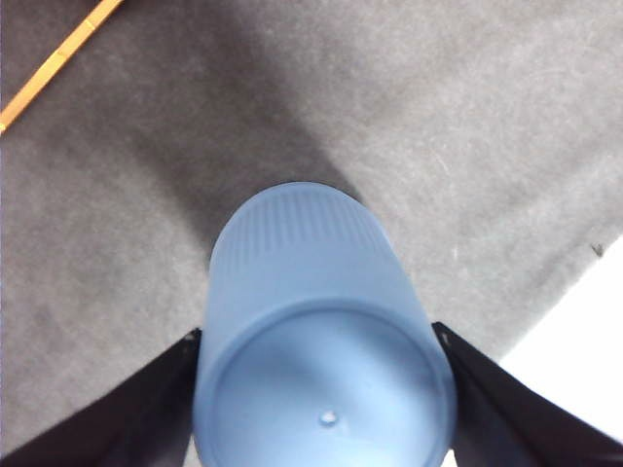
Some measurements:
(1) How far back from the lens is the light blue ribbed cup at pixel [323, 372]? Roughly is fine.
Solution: approx. 9 cm
